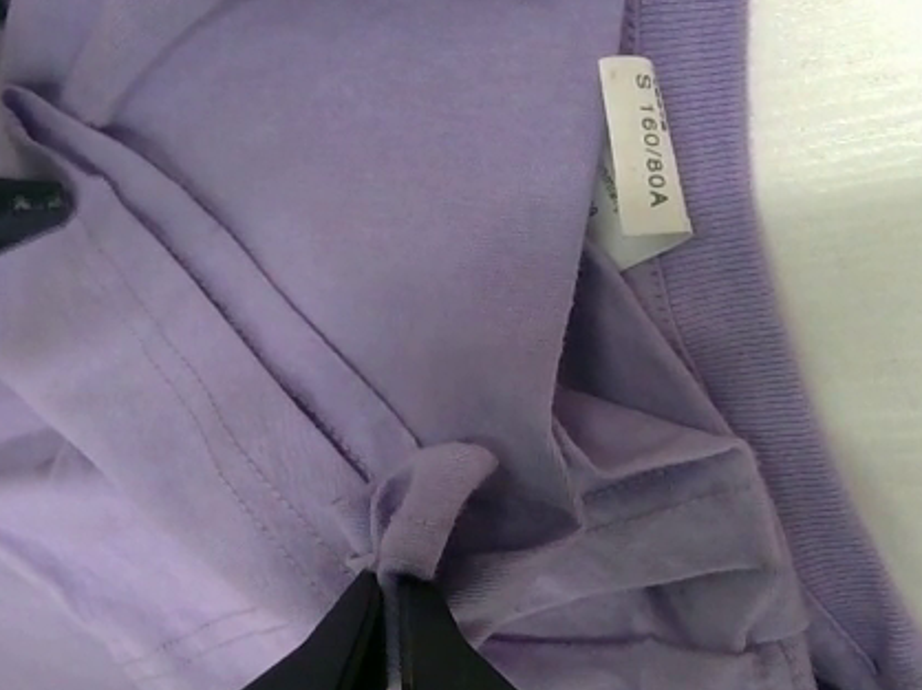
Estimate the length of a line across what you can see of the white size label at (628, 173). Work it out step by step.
Physical size ≈ 3.0 cm
Opposite edges: (603, 58), (648, 258)
Apparent size = sqrt((648 - 603)^2 + (258 - 58)^2) = 205 px
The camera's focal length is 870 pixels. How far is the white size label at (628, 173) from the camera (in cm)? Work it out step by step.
Distance from the camera = focal length * physical size / apparent size = 870 * 3.0 / 205 = 12.7 cm
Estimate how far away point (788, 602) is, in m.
0.140
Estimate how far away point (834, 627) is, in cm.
14.8
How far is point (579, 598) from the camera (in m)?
0.158
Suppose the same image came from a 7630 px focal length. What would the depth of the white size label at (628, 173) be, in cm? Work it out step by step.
Distance from the camera = focal length * physical size / apparent size = 7630 * 3.0 / 205 = 111.7 cm
